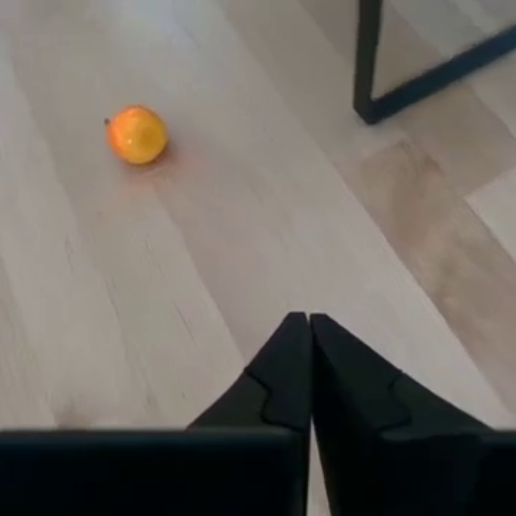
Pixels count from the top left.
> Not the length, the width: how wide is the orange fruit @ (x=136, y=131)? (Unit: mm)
31
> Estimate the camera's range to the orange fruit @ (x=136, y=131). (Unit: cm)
25.2
